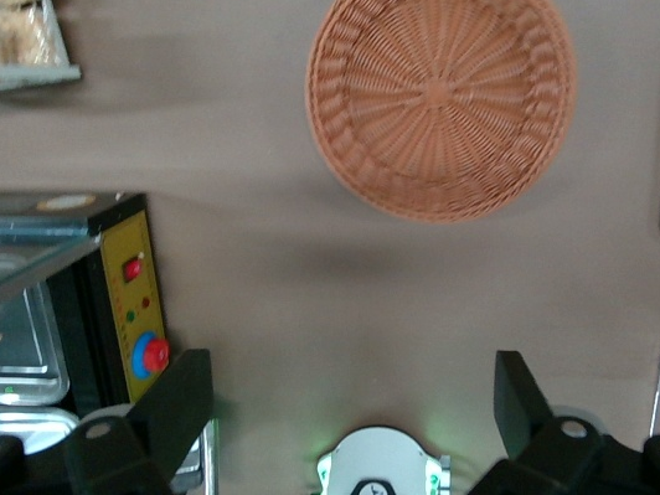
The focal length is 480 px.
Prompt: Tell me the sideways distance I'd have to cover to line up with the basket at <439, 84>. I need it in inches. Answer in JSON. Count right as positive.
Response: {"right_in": 2.7}

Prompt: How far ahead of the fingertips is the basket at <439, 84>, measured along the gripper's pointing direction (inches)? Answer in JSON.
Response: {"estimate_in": 16.8}

